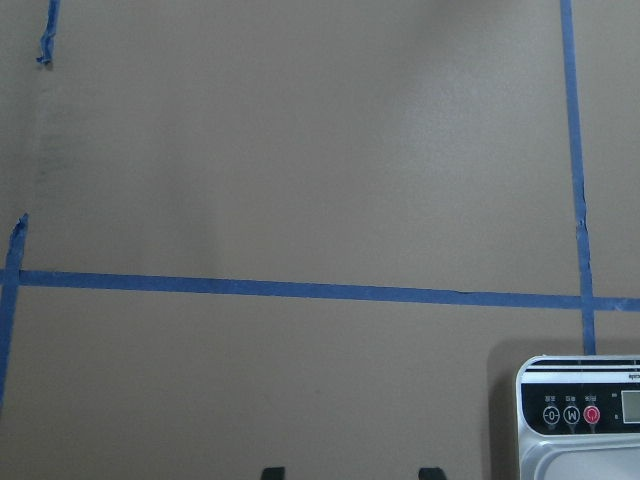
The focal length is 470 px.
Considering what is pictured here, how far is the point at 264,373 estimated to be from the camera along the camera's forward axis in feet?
1.02

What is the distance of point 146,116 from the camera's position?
32.9 cm

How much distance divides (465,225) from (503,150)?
6.8cm

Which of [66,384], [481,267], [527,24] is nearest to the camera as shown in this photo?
[66,384]

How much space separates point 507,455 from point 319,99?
0.29 m

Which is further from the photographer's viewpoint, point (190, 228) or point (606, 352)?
point (606, 352)

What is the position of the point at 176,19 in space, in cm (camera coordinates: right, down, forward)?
(-10.6, -16.5, 34.3)

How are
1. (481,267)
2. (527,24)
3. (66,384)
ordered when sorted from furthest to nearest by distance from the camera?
(527,24) > (481,267) > (66,384)

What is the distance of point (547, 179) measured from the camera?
1.176ft

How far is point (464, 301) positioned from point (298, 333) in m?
0.12

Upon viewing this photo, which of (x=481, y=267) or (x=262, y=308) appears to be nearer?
(x=262, y=308)

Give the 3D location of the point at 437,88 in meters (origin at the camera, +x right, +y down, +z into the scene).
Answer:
(0.091, -0.119, 0.360)

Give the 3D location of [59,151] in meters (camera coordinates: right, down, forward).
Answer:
(-0.179, -0.063, 0.318)

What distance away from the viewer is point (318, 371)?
316 millimetres

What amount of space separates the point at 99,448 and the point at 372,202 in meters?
0.24

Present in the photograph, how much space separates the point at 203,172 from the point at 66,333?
0.454ft

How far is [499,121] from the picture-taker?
0.36 metres

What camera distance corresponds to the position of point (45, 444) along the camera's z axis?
0.29 meters

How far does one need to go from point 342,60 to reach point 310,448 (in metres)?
0.28

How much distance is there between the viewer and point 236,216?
1.068 feet

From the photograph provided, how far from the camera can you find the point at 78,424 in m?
0.29

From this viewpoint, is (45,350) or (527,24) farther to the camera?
(527,24)

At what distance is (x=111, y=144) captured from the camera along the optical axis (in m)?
0.32
